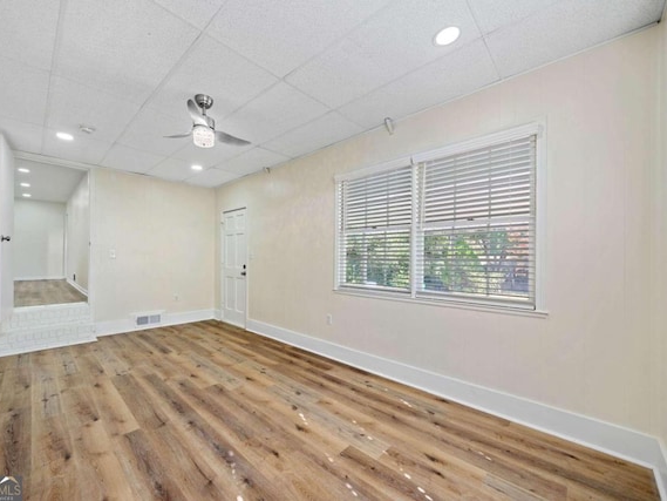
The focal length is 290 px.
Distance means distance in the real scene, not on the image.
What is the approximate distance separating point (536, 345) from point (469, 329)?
1.51 feet

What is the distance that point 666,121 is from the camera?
1693mm

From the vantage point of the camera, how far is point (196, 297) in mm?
5541

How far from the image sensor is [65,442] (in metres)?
1.86

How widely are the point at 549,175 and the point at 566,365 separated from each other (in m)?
1.35

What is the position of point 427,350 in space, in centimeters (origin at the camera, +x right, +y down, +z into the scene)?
(87, 94, 275)

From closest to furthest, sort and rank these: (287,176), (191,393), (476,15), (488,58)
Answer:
1. (476,15)
2. (488,58)
3. (191,393)
4. (287,176)

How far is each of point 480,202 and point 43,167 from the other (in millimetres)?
7152

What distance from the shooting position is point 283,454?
1831mm

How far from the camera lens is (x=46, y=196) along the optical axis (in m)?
7.97

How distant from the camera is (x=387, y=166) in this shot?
10.2 feet

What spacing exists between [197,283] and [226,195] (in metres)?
1.82

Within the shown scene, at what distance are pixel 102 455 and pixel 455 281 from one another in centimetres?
287

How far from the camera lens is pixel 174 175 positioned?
4.87 meters

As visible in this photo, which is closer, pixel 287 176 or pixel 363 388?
pixel 363 388

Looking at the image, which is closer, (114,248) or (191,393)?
(191,393)

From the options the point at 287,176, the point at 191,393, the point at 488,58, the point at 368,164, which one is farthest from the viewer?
the point at 287,176

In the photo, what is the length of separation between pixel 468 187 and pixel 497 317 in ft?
3.64

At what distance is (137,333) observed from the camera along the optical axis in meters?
4.51

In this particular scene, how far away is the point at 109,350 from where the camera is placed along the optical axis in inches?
147

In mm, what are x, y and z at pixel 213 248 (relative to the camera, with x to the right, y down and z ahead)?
(-2470, -48, 5820)

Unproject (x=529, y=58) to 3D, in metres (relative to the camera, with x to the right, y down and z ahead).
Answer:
(1.39, -1.37, 2.11)

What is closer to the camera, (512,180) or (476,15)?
(476,15)
